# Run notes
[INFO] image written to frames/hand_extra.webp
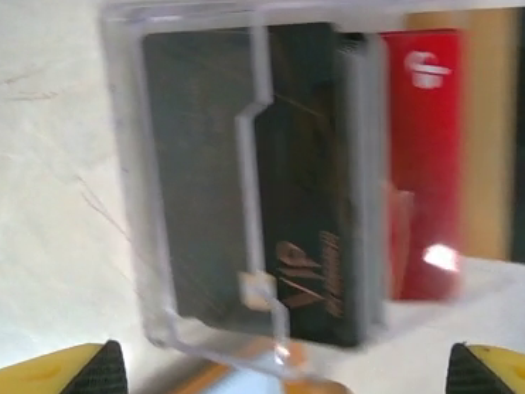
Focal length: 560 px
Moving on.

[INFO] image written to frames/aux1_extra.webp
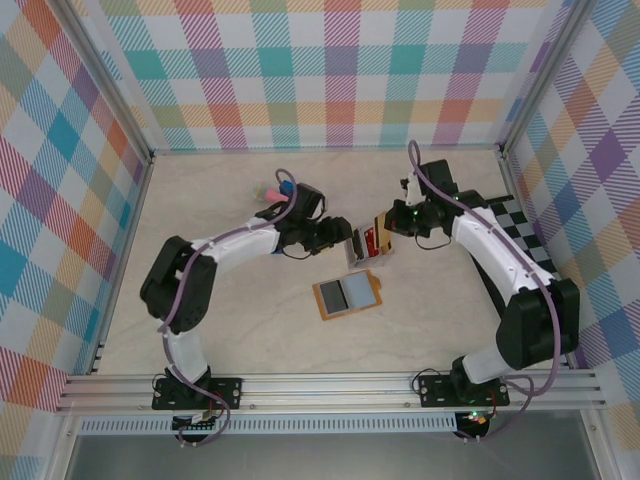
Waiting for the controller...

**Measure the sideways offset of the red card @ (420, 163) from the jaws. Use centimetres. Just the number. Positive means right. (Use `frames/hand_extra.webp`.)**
4.2

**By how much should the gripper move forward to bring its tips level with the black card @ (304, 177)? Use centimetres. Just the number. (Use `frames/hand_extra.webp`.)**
6.3

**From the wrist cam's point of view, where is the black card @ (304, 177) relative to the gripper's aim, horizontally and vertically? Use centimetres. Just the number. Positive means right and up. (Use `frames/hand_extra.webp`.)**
0.5, 0.4

